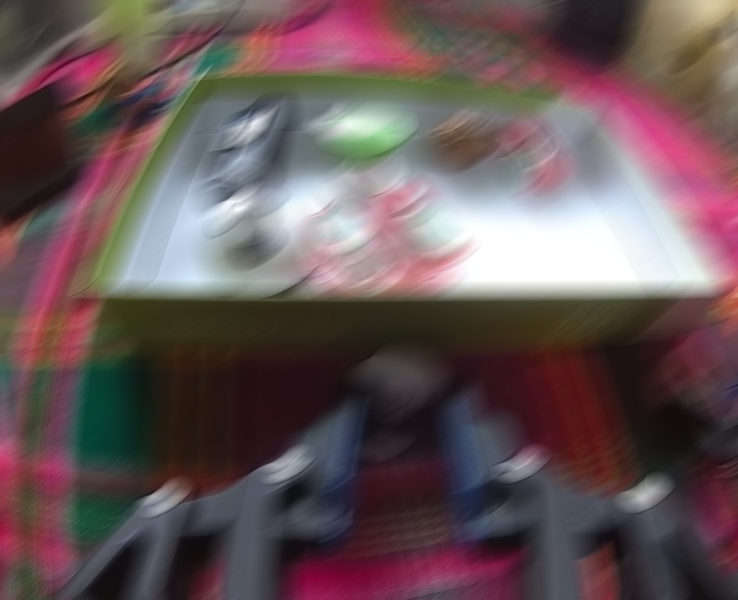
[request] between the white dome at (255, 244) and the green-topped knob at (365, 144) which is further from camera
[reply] The green-topped knob
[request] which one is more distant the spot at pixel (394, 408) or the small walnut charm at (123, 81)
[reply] The small walnut charm at (123, 81)
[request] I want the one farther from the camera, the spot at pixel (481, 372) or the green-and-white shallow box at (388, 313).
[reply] The spot at pixel (481, 372)
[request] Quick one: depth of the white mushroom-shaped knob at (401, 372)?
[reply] 11.3 centimetres
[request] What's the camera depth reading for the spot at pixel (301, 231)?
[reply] 15.0 centimetres
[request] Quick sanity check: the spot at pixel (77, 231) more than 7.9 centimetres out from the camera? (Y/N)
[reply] Y
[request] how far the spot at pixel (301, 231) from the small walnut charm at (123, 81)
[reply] 19.4 centimetres
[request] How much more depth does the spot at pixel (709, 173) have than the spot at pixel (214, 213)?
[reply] 11.5 centimetres
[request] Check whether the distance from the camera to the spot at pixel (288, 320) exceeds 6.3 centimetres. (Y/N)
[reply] Y
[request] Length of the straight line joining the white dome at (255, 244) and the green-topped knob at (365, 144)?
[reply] 6.1 centimetres
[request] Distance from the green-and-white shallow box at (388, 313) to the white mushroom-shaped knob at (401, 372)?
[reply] 1.7 centimetres
